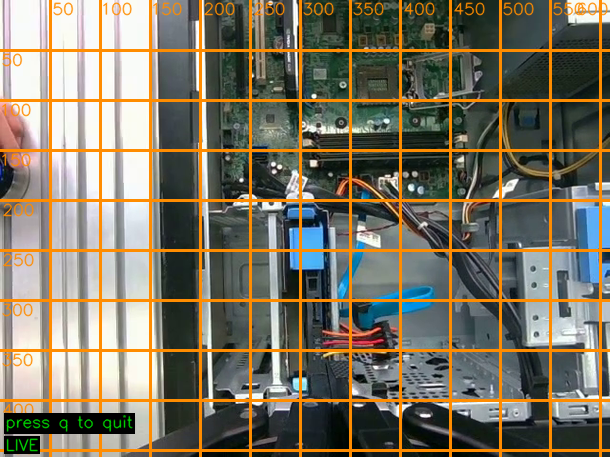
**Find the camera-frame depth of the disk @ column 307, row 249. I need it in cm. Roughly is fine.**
24 cm.

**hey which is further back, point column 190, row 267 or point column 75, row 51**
Point column 75, row 51.

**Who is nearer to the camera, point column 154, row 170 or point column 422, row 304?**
Point column 422, row 304.

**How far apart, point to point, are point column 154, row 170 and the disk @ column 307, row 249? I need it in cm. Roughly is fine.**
24 cm.

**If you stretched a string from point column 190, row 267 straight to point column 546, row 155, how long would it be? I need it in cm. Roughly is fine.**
37 cm.

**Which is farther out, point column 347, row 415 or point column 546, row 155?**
Point column 546, row 155.

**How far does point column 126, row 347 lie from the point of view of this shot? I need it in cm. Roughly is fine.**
39 cm.

